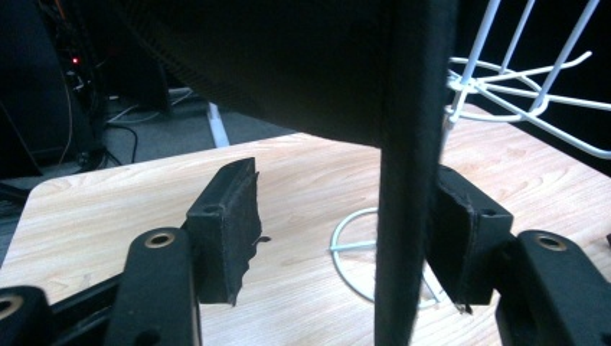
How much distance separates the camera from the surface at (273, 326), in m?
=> 0.281m
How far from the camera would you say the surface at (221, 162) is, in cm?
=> 47.4cm
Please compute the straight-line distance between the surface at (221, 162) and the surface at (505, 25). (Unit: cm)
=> 109.2cm
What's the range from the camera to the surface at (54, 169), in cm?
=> 130.7cm
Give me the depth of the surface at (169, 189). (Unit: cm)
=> 42.1cm
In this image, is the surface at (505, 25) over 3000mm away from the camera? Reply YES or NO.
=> NO
